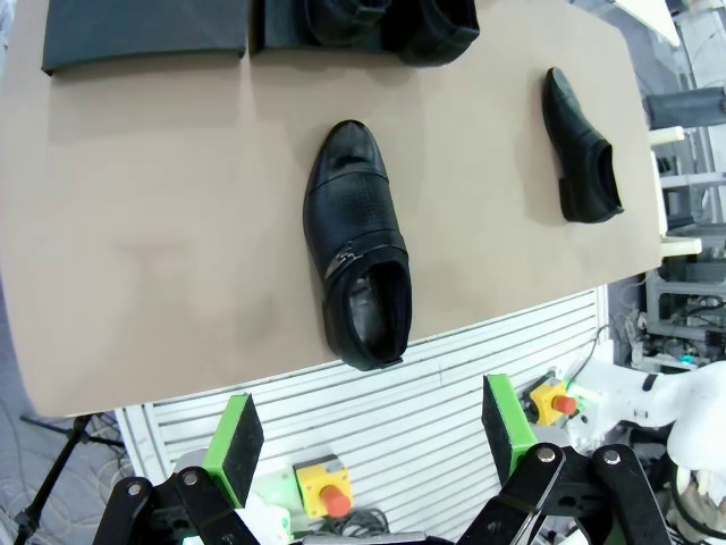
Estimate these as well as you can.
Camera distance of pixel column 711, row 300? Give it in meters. 2.002 meters.
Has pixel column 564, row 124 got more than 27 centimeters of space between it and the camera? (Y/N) Y.
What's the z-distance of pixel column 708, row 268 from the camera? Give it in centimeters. 194.8 centimeters.
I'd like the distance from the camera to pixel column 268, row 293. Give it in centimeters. 43.9 centimeters.
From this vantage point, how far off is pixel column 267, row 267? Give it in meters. 0.438 meters.
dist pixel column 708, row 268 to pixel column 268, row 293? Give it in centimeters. 269.8 centimeters.
